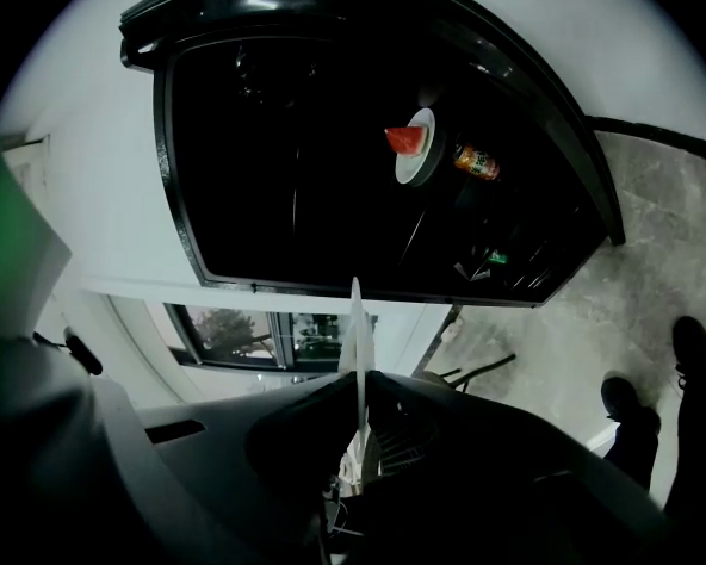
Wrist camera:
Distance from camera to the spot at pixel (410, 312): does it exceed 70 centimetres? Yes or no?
yes
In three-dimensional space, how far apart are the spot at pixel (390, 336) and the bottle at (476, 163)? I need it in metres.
0.921 metres
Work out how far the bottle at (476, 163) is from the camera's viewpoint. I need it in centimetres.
28.2 centimetres
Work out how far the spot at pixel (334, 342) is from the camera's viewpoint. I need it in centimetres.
145.0 centimetres
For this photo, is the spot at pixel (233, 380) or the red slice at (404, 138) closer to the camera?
the red slice at (404, 138)
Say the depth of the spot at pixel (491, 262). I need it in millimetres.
445 millimetres
